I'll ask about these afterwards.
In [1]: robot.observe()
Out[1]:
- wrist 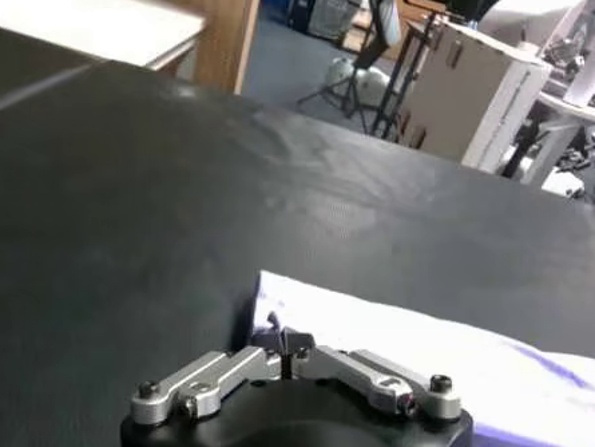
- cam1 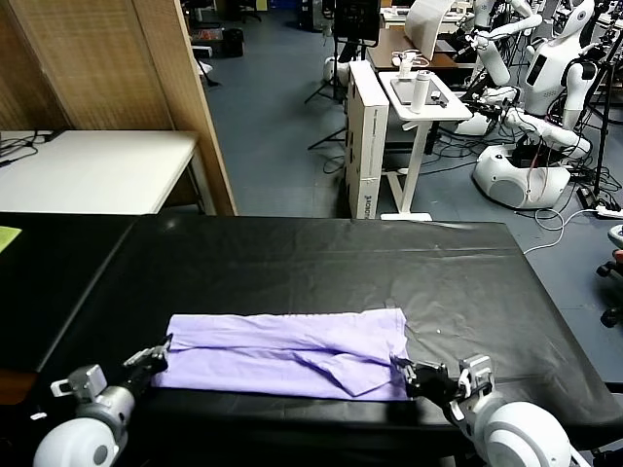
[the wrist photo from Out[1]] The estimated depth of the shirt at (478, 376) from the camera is 27.8 cm.
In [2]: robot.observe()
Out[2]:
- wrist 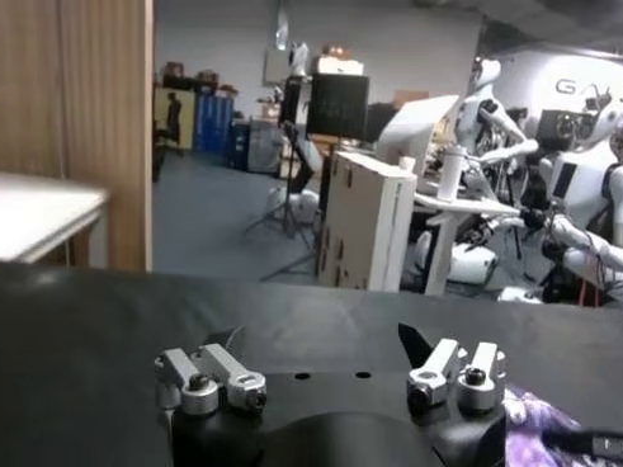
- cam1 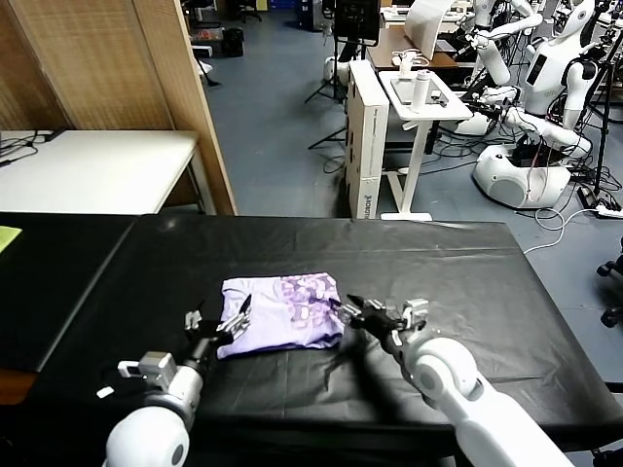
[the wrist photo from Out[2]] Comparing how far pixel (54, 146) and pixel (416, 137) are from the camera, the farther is pixel (416, 137).
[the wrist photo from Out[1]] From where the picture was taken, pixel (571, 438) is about 23.9 cm away.
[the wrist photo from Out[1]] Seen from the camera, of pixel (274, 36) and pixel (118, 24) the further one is pixel (274, 36).
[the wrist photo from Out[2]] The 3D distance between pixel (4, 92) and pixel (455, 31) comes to 603.6 cm.
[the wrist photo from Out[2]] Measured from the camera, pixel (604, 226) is 179.7 cm away.
